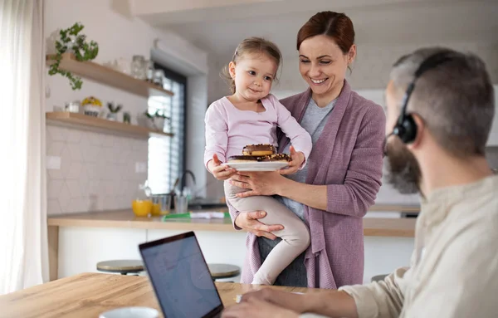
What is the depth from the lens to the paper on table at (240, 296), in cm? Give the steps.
Opposite edges: (235, 301), (302, 292)
Real size across the view ~ 17.4 cm
Apparent size = sqrt((302 - 235)**2 + (301 - 292)**2) = 68 px
Focal length ~ 480 px
Distance from the camera = focal length * real size / apparent size = 480 * 17.4 / 68 = 122.8 cm
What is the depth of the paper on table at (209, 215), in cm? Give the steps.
Opposite edges: (189, 215), (224, 215)
Real size across the view ~ 23.5 cm
Apparent size = 224 - 189 = 35 px
Distance from the camera = focal length * real size / apparent size = 480 * 23.5 / 35 = 322.3 cm
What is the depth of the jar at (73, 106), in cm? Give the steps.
Opposite edges: (64, 106), (81, 106)
Real size across the view ~ 12.1 cm
Apparent size = 81 - 64 = 17 px
Distance from the camera = focal length * real size / apparent size = 480 * 12.1 / 17 = 341.6 cm
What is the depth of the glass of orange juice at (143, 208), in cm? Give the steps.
Opposite edges: (131, 208), (152, 208)
Real size across the view ~ 15.2 cm
Apparent size = 152 - 131 = 21 px
Distance from the camera = focal length * real size / apparent size = 480 * 15.2 / 21 = 347.4 cm
